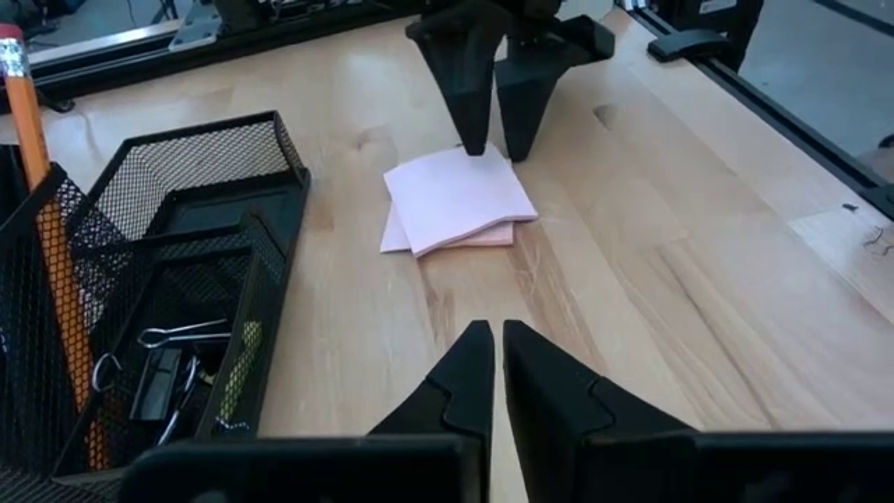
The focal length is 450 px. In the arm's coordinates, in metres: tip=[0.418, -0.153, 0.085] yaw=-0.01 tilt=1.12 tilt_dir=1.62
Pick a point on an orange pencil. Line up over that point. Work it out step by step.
Orange pencil: pixel (70, 329)
Where the gripper would land: (504, 463)
Offset right in the picture ≈ -0.172 m
Offset up in the picture ≈ 0.043 m
Picture right, in the arm's axes = (cos(yaw), sin(yaw)) = (cos(-0.01), sin(-0.01)) = (1.000, -0.010)
Picture up, in the arm's axes = (-sin(yaw), cos(yaw)) = (0.010, 1.000)
Move = offset right × picture right + offset up × picture up = -0.172 × (1.000, -0.010) + 0.043 × (0.010, 1.000) = (-0.172, 0.045) m
New position = tip + move = (0.418, -0.153) + (-0.172, 0.045) = (0.246, -0.108) m
Distance to move = √((-0.172)² + 0.045²) = 0.178 m
Lined up to begin with (within 0.02 m)? 0.178 ≥ 0.02, so no
